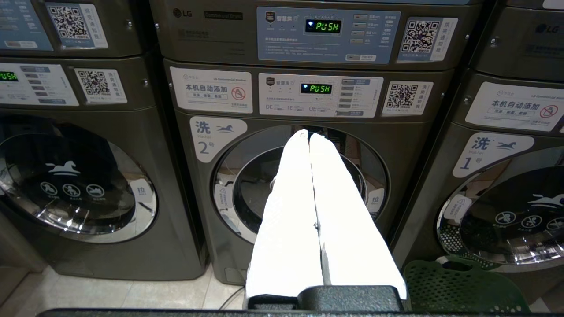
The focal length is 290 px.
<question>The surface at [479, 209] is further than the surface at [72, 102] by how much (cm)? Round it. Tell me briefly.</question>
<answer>15 centimetres behind.</answer>
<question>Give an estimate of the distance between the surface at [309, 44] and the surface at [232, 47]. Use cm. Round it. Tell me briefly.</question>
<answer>Looks like 16 centimetres.</answer>
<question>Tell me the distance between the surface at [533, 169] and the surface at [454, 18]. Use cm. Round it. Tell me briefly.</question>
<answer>Around 48 centimetres.</answer>
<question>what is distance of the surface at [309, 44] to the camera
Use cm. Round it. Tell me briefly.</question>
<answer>Looks like 59 centimetres.</answer>
